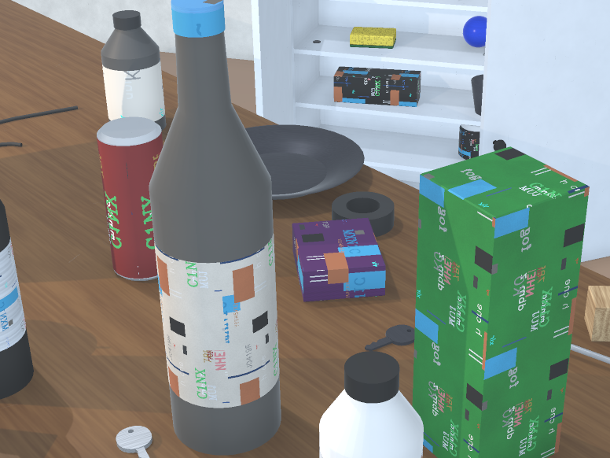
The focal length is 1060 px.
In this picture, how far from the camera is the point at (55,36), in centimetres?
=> 152
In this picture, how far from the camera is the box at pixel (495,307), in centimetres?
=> 62
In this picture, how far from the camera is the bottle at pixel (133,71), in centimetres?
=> 116
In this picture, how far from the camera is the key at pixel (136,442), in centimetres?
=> 73
